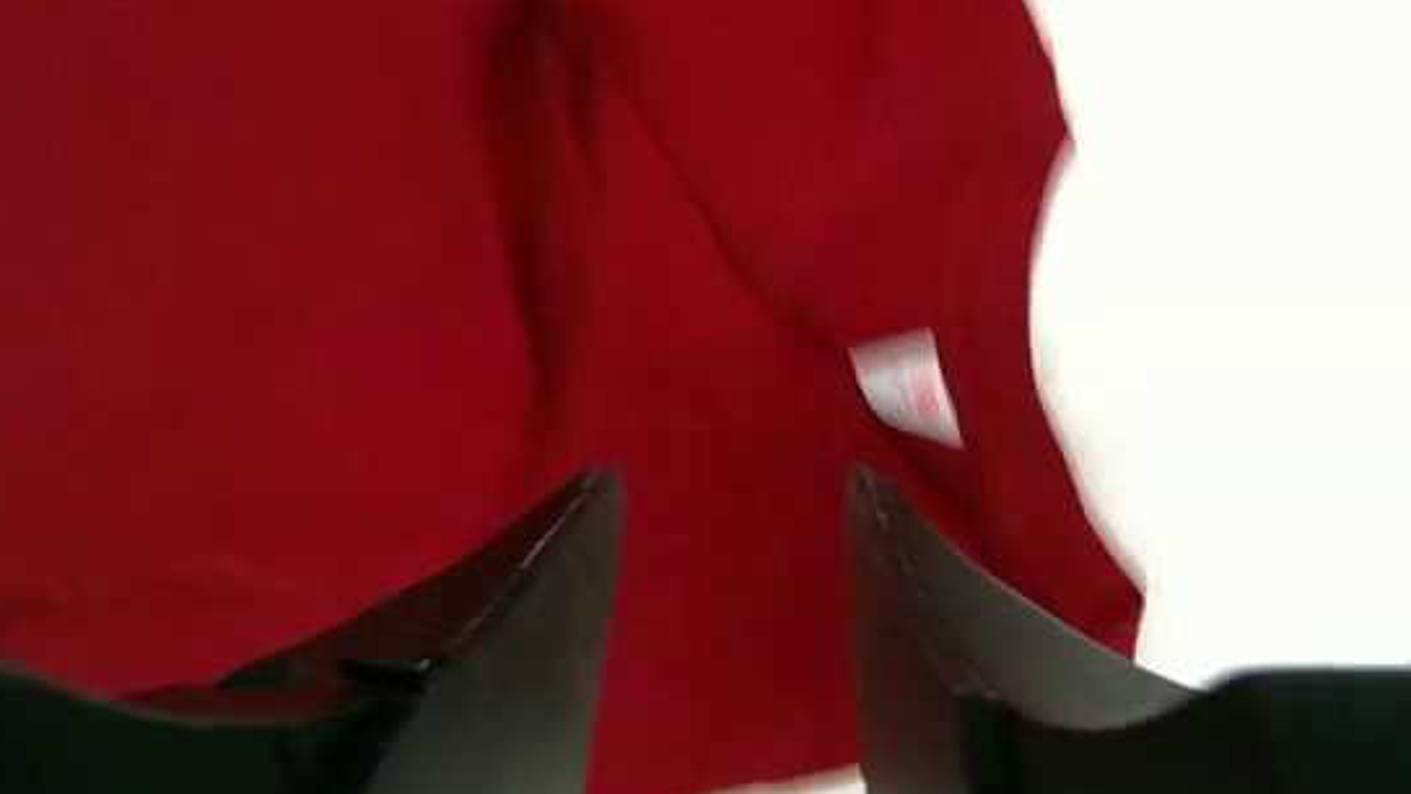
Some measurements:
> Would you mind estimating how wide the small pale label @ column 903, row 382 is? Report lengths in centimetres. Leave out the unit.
2.1
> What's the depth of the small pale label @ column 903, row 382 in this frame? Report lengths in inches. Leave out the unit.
11.2
